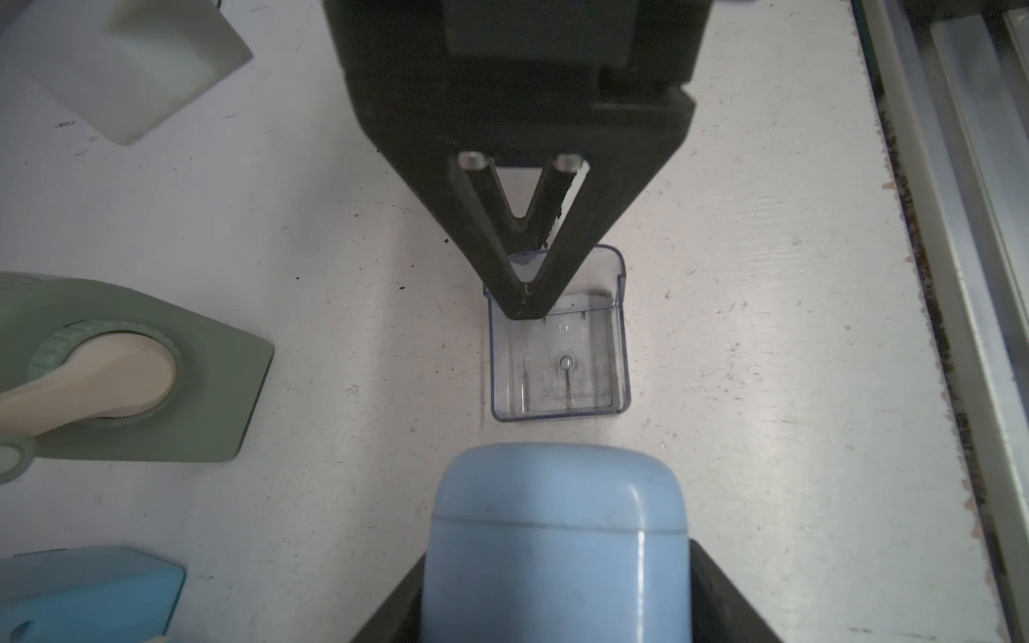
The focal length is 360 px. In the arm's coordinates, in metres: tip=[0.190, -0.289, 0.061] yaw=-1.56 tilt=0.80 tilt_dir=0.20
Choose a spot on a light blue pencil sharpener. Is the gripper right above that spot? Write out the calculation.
Light blue pencil sharpener: pixel (530, 545)
Spot straight below the gripper: (545, 547)
Offset right in the picture ~ 0.003 m
Offset up in the picture ~ 0.005 m
Picture right, in the arm's axes = (cos(yaw), sin(yaw)) = (cos(-1.56), sin(-1.56)) = (0.011, -1.000)
Picture up, in the arm's axes = (-sin(yaw), cos(yaw)) = (1.000, 0.011)
Move = offset right * picture right + offset up * picture up = 0.003 * (0.011, -1.000) + 0.005 * (1.000, 0.011) = (0.005, -0.003) m
New position = tip + move = (0.190, -0.289) + (0.005, -0.003) = (0.195, -0.292) m
Distance to move = sqrt(0.005**2 + (-0.003)**2) = 0.006 m
Lined up (within 0.02 m)? 0.006 < 0.02, so yes
